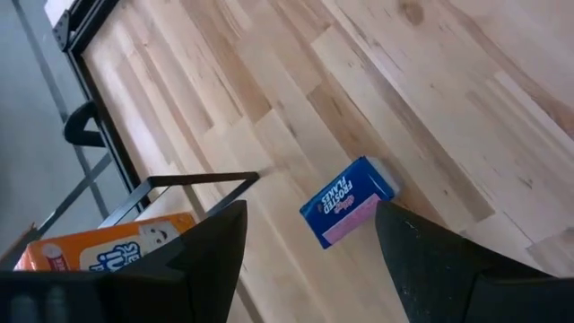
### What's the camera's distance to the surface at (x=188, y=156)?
461 mm

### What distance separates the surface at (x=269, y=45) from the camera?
400 mm

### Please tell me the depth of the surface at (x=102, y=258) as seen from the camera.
181 mm

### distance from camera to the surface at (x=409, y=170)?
322 mm

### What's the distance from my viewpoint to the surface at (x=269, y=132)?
398 mm

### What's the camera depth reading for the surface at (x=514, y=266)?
60 mm

